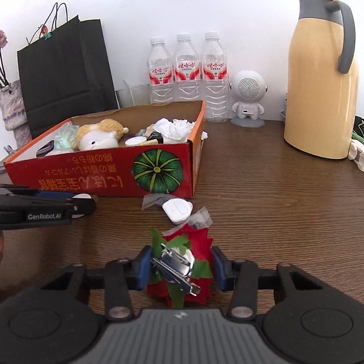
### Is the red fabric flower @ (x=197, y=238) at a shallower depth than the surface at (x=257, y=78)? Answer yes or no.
Yes

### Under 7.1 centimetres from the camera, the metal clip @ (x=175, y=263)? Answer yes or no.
No

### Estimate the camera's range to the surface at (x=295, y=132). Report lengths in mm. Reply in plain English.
The depth of the surface at (x=295, y=132) is 326 millimetres.

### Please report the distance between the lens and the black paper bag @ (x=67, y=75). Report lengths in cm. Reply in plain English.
In camera coordinates, the black paper bag @ (x=67, y=75) has a depth of 39.2 centimetres.

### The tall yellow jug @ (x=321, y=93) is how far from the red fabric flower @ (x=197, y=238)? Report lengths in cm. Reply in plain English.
The actual distance between the red fabric flower @ (x=197, y=238) and the tall yellow jug @ (x=321, y=93) is close to 30.3 centimetres.

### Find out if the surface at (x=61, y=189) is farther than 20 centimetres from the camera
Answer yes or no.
Yes

